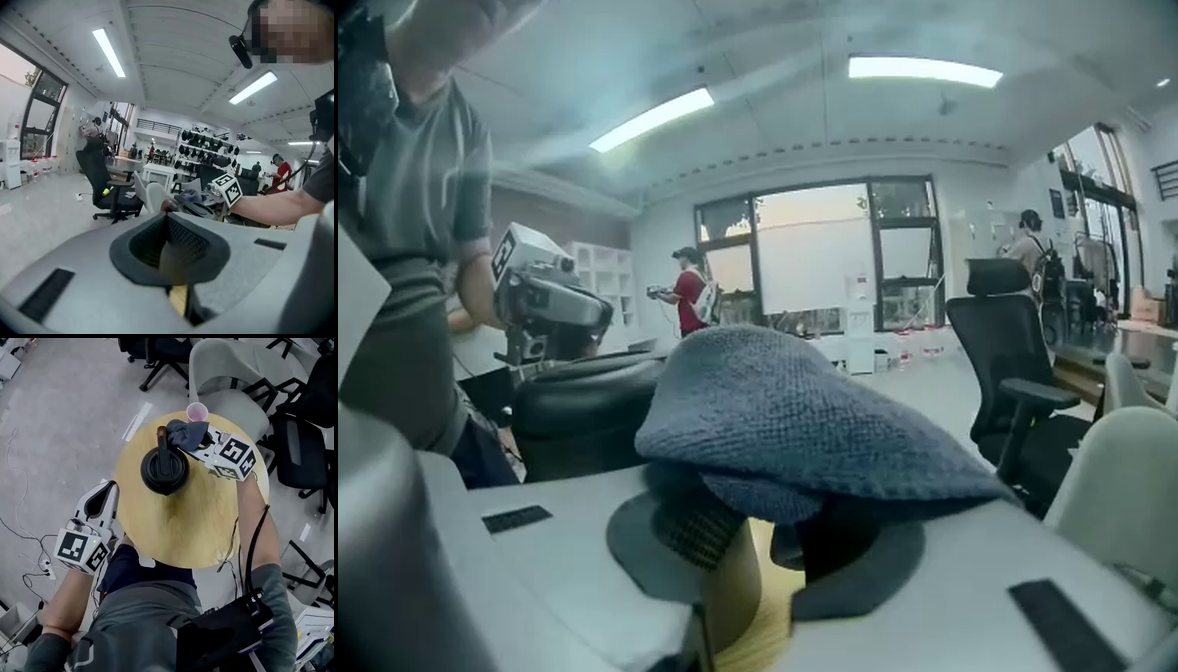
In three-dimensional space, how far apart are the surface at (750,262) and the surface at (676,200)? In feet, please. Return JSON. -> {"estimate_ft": 5.3}
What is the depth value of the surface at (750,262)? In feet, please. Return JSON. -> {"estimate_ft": 11.1}
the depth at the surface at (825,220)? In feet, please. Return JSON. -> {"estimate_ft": 9.8}
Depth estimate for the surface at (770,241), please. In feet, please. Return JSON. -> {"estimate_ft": 10.6}
